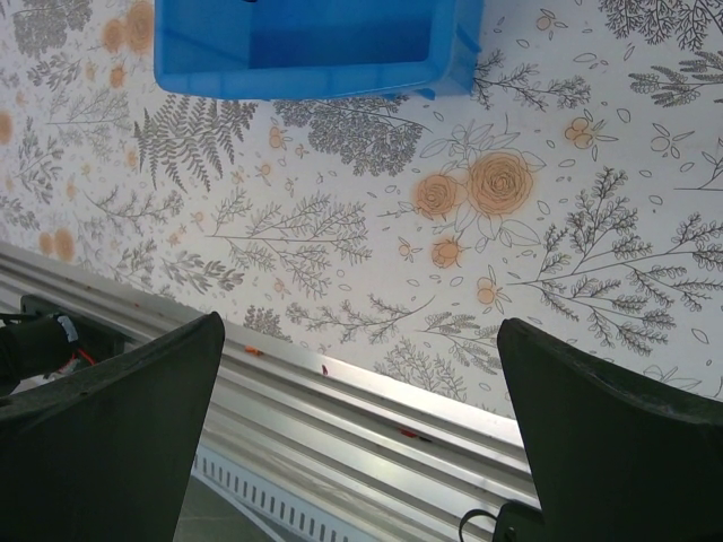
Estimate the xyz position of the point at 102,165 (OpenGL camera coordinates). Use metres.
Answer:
(-0.276, 0.109, -0.464)

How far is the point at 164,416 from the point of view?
10.8 centimetres

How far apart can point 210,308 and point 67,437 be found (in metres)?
0.350

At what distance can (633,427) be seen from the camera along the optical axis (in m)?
0.075

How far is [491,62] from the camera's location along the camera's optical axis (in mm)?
267

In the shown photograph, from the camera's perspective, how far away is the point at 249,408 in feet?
1.326

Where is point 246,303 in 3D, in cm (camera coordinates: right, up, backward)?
(-10.2, -3.0, -38.8)

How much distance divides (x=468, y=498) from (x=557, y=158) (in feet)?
0.772

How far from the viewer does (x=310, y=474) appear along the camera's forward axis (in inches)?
14.82

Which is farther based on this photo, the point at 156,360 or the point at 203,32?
the point at 203,32

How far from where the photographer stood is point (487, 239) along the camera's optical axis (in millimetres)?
282

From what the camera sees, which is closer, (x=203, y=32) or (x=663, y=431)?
(x=663, y=431)

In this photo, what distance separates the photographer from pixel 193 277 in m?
0.417

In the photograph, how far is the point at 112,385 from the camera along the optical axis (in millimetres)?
87

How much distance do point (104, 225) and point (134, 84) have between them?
0.500ft

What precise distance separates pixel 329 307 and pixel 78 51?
39.0 cm

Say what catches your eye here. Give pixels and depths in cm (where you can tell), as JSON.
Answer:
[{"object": "bin", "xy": [305, 62]}, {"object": "rail", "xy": [339, 418], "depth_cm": 35.7}]

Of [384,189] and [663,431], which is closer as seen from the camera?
[663,431]
